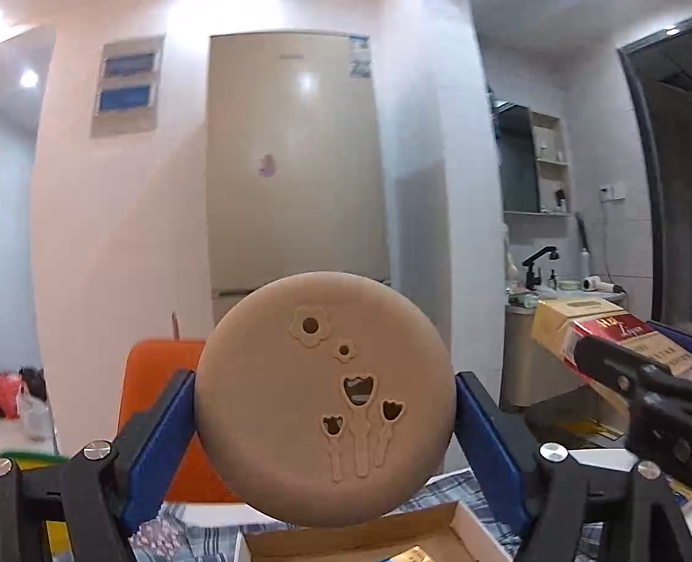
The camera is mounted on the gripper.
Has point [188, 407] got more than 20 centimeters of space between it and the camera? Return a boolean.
False
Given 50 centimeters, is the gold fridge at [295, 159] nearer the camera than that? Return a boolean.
False
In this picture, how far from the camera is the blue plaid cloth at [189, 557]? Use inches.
11.5 inches
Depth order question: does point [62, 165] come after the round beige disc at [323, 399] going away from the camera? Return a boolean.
True
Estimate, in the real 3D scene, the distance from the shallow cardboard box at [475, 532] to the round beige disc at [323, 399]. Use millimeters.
344 millimeters
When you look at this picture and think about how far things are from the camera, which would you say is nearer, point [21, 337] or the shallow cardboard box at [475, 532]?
The shallow cardboard box at [475, 532]
